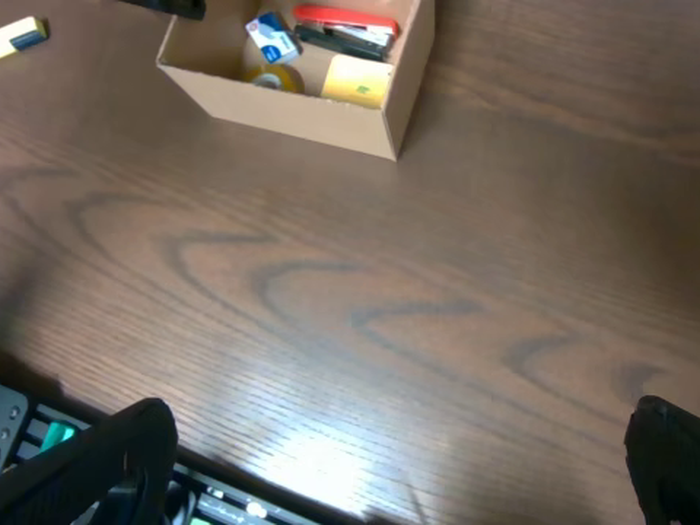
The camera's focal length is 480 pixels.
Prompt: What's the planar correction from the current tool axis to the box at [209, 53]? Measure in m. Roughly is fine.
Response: Left: 0.17 m, then up: 0.07 m

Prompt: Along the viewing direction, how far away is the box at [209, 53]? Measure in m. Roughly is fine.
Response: 0.43 m

